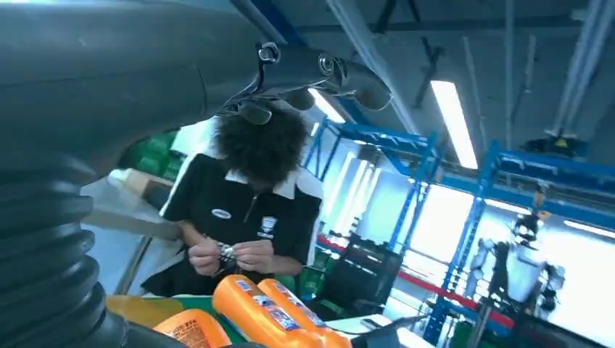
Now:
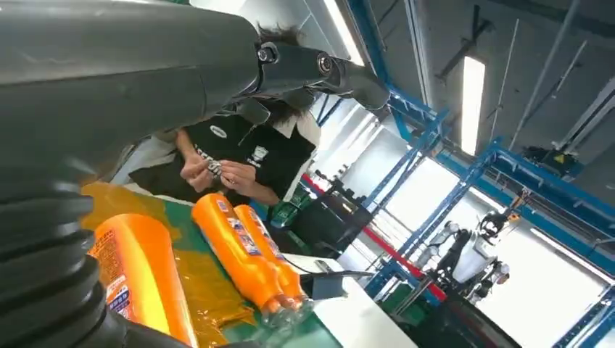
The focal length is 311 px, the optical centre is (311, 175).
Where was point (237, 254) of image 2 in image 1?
[274, 334]
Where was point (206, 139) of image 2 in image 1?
[212, 226]
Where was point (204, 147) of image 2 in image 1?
[212, 234]
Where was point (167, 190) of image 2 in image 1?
[183, 290]
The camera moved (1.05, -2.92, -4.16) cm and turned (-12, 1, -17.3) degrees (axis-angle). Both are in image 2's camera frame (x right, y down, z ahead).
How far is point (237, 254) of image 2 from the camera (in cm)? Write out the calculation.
Same point in image 1: (274, 334)
Lens distortion: small
Without the rotation = (274, 334) rotated by (12, -1, 17.3) degrees = (238, 243)
Disparity in y = 243 - 254 = -11 px
Pixels from centre = 243 - 175 = 68 px
Depth = (focal length × move down - pixels from centre × move ahead) / disparity = (311 × (-2.92) - 68 × (-4.16)) / (-11) = (-908.12 - (-282.88)) / (-11) = -625.24 / (-11) = 56.8 cm
